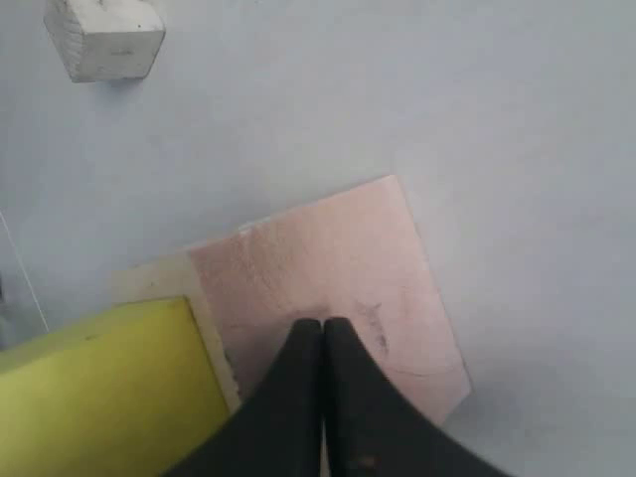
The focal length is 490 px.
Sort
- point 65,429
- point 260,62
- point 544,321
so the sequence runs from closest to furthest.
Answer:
point 65,429 → point 544,321 → point 260,62

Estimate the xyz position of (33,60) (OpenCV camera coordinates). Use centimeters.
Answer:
(-23.5, -13.2, 41.0)

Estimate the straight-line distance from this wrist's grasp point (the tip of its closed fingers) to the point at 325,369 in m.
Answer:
0.02

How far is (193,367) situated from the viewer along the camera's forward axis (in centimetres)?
12.7

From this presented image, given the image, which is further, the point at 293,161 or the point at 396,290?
the point at 293,161

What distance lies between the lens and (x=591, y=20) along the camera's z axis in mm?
110

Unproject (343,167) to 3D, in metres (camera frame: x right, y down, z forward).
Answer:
(0.010, -0.019, 0.181)

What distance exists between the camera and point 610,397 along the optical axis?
13.3 centimetres

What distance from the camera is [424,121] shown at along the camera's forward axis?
150 mm

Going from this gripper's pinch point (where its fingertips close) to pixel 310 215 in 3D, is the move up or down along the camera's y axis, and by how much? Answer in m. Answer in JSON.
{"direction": "up", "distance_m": 0.035}

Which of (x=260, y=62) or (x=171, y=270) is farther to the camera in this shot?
(x=260, y=62)

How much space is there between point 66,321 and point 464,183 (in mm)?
628

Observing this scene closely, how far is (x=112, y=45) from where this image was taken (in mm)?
237

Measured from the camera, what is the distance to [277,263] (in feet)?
0.43

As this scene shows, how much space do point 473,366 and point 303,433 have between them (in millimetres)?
110

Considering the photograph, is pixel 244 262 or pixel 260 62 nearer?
pixel 244 262

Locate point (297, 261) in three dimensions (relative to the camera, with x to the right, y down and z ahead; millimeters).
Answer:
(-5, 12, 134)

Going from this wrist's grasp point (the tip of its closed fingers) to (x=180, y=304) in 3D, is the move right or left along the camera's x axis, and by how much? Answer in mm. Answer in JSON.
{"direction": "left", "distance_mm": 37}

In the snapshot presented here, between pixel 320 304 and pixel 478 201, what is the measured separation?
5.5cm

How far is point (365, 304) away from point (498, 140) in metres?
0.06

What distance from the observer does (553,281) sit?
13.5cm

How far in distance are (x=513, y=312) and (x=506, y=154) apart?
0.05 metres

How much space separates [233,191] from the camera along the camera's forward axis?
0.796 ft

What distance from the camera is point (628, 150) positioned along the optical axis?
112 mm

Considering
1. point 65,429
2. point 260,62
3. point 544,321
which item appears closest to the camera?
point 65,429

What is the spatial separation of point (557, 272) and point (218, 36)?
164 millimetres

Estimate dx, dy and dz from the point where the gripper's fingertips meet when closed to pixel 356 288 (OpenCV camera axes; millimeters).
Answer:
(10, -13, 24)
